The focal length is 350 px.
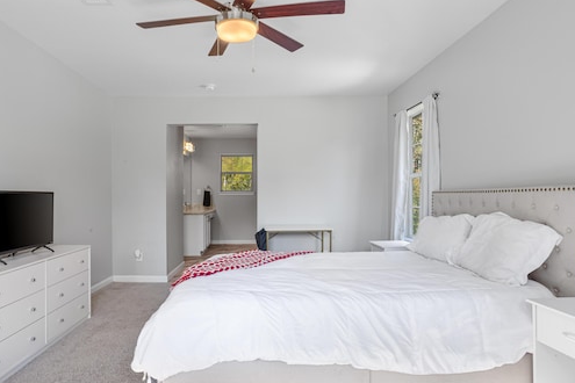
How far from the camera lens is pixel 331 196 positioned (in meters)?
5.18

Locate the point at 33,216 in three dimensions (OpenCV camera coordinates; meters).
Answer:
(-2.13, 0.21, 2.82)

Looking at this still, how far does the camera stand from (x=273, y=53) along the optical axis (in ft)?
11.7

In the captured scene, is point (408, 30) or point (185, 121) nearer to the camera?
point (408, 30)

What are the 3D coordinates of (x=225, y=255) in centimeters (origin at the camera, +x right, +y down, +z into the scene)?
(-54, 56, 301)

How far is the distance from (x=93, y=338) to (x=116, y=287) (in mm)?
1716

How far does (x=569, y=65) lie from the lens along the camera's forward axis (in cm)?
218

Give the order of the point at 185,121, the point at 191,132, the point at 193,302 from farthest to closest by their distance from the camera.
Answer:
the point at 191,132
the point at 185,121
the point at 193,302

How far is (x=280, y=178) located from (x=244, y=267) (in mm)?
2740

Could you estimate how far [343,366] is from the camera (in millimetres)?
1930

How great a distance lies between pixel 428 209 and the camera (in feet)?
12.5

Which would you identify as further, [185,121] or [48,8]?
[185,121]

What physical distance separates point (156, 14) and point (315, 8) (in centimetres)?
138

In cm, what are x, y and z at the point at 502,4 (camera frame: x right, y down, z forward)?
(159, -140, 272)

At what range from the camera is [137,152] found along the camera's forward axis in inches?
196

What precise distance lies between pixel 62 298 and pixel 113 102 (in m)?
3.02

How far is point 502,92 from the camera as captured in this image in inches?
109

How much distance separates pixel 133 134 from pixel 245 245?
4127mm

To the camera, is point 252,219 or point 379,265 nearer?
point 379,265

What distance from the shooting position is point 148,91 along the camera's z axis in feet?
15.6

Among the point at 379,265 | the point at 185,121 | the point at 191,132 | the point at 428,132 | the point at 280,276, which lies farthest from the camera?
the point at 191,132

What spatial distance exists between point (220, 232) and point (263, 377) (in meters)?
6.81

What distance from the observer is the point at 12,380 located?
230cm
